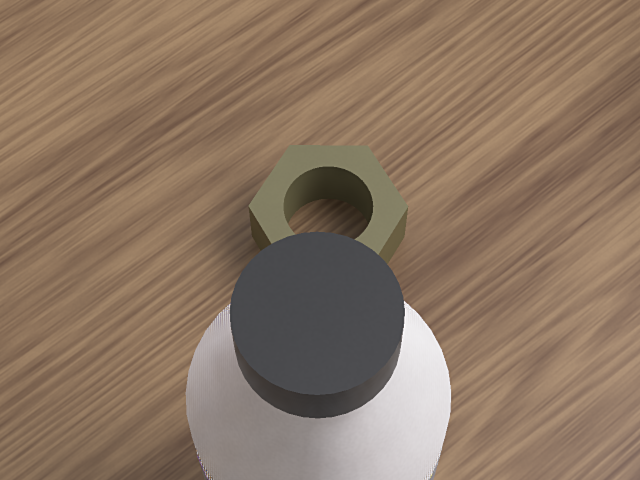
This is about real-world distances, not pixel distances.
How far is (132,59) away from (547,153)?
0.131 m

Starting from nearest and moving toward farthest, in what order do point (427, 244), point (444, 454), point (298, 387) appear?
point (298, 387), point (444, 454), point (427, 244)

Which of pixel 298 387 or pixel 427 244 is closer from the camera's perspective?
pixel 298 387

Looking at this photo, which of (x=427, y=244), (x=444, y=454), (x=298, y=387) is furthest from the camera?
(x=427, y=244)

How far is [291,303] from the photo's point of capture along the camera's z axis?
234 millimetres

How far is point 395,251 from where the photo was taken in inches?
15.56

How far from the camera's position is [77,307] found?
389mm

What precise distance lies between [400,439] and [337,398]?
3.0cm

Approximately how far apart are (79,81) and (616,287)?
0.568 feet

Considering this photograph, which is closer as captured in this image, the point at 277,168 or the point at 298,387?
the point at 298,387

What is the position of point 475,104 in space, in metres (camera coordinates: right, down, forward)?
(0.047, -0.041, 0.416)

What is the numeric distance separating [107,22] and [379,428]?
22.1cm

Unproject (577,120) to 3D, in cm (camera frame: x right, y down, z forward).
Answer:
(7.8, -3.6, 41.4)

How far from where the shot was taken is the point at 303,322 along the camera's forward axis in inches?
9.15

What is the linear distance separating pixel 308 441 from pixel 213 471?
2.8 centimetres

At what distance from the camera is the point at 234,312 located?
233 millimetres

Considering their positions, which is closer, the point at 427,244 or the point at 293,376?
the point at 293,376

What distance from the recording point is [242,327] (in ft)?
0.762

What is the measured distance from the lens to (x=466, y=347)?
0.383 metres

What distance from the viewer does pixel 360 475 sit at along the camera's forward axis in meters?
0.255

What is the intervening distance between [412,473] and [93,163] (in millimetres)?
182

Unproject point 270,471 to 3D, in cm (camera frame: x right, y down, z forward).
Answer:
(-0.9, 4.3, 25.5)

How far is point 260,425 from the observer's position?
0.817 ft
